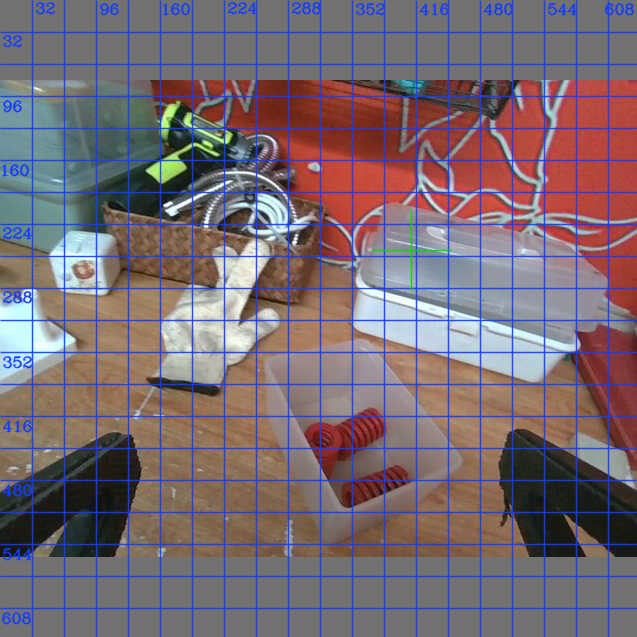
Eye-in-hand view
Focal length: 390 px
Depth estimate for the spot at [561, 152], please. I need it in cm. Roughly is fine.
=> 49 cm
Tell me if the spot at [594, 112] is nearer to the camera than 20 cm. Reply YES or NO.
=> NO
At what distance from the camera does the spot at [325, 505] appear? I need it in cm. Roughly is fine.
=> 26 cm
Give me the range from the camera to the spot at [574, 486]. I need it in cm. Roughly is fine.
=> 7 cm
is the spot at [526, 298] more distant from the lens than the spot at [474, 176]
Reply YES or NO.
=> NO
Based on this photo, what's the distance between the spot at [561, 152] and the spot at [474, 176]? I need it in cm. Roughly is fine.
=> 11 cm
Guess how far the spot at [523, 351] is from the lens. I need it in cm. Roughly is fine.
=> 45 cm
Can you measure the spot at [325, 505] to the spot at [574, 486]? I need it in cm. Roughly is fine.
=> 22 cm
